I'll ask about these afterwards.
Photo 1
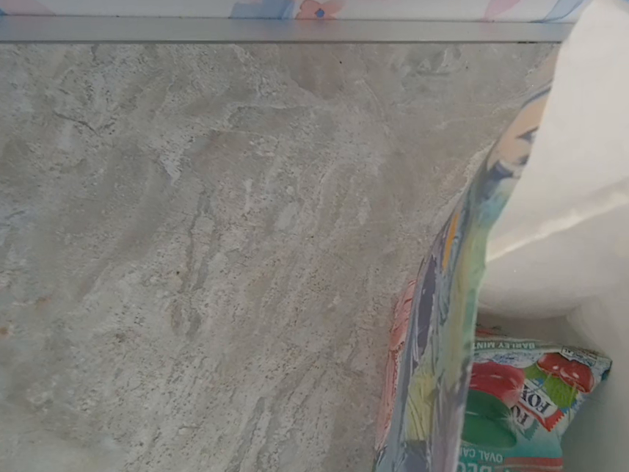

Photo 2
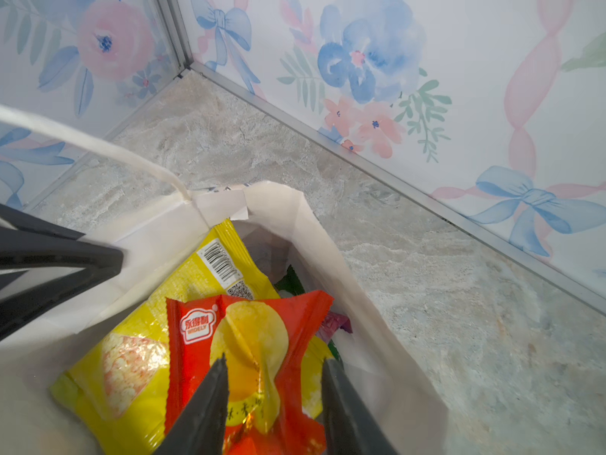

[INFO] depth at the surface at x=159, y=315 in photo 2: 15.3 cm
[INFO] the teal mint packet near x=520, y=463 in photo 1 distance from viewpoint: 25.6 cm
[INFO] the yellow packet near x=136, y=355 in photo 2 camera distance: 14.8 cm
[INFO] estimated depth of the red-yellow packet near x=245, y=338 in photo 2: 13.0 cm
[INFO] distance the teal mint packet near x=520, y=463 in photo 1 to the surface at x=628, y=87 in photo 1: 21.8 cm
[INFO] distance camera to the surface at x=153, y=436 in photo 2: 13.5 cm
